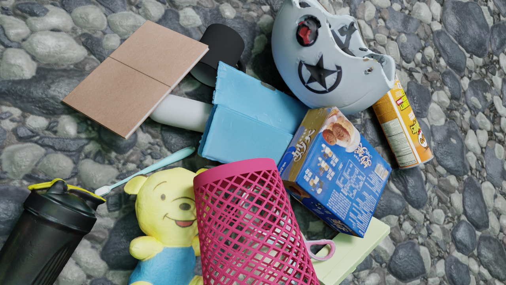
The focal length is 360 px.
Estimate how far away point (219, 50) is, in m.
0.632
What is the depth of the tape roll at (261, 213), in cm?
65.5
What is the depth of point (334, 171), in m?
0.630
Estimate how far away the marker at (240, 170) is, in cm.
66.7
